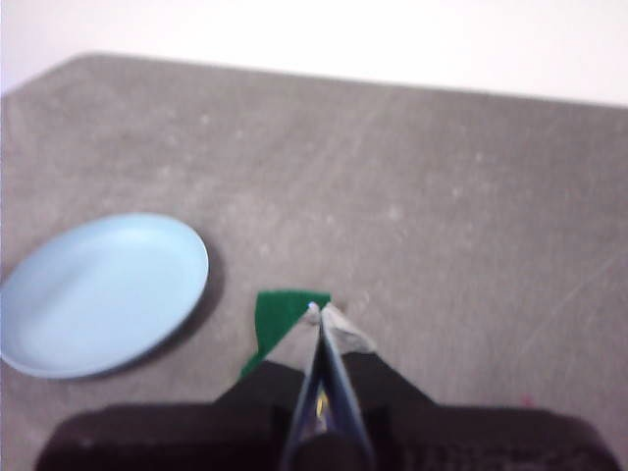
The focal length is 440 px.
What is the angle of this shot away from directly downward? 47 deg
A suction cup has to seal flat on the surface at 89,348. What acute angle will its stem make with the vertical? 4 deg
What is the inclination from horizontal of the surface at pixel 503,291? 0 deg
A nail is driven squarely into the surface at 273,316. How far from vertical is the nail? 14 deg
